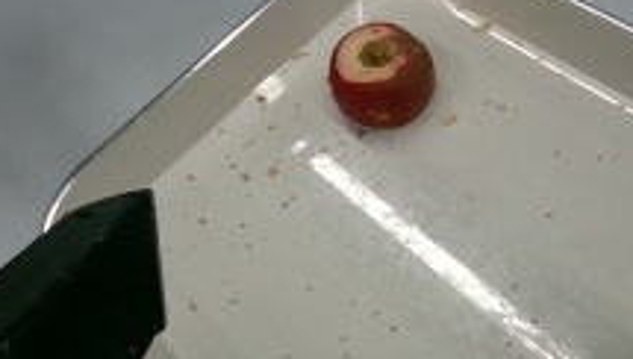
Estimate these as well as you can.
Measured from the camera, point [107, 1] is 256 millimetres away.
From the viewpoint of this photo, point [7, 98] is 246 millimetres away.
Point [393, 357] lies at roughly 149 millimetres from the camera.
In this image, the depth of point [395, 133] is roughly 179 millimetres.
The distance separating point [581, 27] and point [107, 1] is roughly 180 millimetres.
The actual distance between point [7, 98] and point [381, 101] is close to 152 millimetres.
